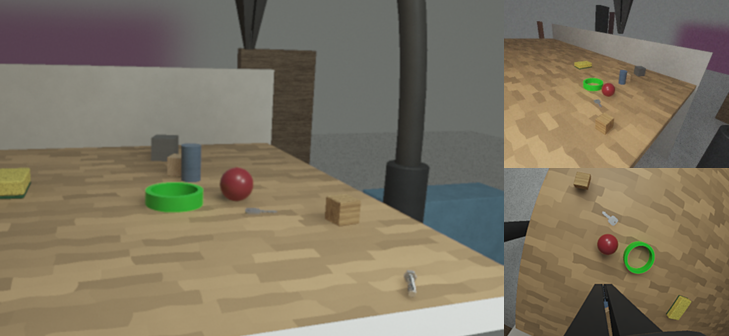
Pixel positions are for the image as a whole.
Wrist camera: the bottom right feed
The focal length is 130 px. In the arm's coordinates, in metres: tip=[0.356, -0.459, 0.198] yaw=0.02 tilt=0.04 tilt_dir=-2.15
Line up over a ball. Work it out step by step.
Ball: at (607, 244)
Spot straight below the gripper: (599, 247)
Offset right in the picture ≈ 0.020 m
Offset up in the picture ≈ 0.011 m
Picture right, in the arm's axes = (cos(yaw), sin(yaw)) = (cos(0.02), sin(0.02)) = (1.000, 0.020)
Picture up, in the arm's axes = (-sin(yaw), cos(yaw)) = (-0.020, 1.000)
Move = offset right × picture right + offset up × picture up = 0.020 × (1.000, 0.020) + 0.011 × (-0.020, 1.000) = (0.020, 0.011) m
Target = tip + move = (0.356, -0.459) + (0.020, 0.011) = (0.376, -0.448) m
Length of the move = √(0.020² + 0.011²) = 0.023 m
Lined up to begin with (within 0.02 m)? 0.023 ≥ 0.02, so no
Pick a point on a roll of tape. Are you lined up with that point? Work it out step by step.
Roll of tape: at (648, 263)
Spot straight below the gripper: (599, 247)
Offset right in the picture ≈ 0.151 m
Offset up in the picture ≈ -0.054 m
Picture right, in the arm's axes = (cos(yaw), sin(yaw)) = (cos(0.02), sin(0.02)) = (1.000, 0.020)
Picture up, in the arm's axes = (-sin(yaw), cos(yaw)) = (-0.020, 1.000)
Move = offset right × picture right + offset up × picture up = 0.151 × (1.000, 0.020) + (-0.054) × (-0.020, 1.000) = (0.152, -0.051) m
Target = tip + move = (0.356, -0.459) + (0.152, -0.051) = (0.508, -0.510) m
Length of the move = √(0.152² + (-0.051)²) = 0.160 m
Lined up (within 0.02 m)? 0.160 ≥ 0.02, so no
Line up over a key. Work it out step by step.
Key: at (611, 219)
Spot straight below the gripper: (599, 247)
Offset right in the picture ≈ 0.034 m
Offset up in the picture ≈ 0.073 m
Picture right, in the arm's axes = (cos(yaw), sin(yaw)) = (cos(0.02), sin(0.02)) = (1.000, 0.020)
Picture up, in the arm's axes = (-sin(yaw), cos(yaw)) = (-0.020, 1.000)
Move = offset right × picture right + offset up × picture up = 0.034 × (1.000, 0.020) + 0.073 × (-0.020, 1.000) = (0.033, 0.074) m
Target = tip + move = (0.356, -0.459) + (0.033, 0.074) = (0.389, -0.385) m
Length of the move = √(0.033² + 0.074²) = 0.081 m
Lined up to begin with (within 0.02 m)? 0.081 ≥ 0.02, so no
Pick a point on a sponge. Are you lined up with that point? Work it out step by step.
Sponge: at (679, 307)
Spot straight below the gripper: (599, 247)
Offset right in the picture ≈ 0.302 m
Offset up in the picture ≈ -0.230 m
Picture right, in the arm's axes = (cos(yaw), sin(yaw)) = (cos(0.02), sin(0.02)) = (1.000, 0.020)
Picture up, in the arm's axes = (-sin(yaw), cos(yaw)) = (-0.020, 1.000)
Move = offset right × picture right + offset up × picture up = 0.302 × (1.000, 0.020) + (-0.230) × (-0.020, 1.000) = (0.307, -0.224) m
Target = tip + move = (0.356, -0.459) + (0.307, -0.224) = (0.663, -0.683) m
Length of the move = √(0.307² + (-0.224)²) = 0.380 m
Lined up (within 0.02 m)? 0.380 ≥ 0.02, so no
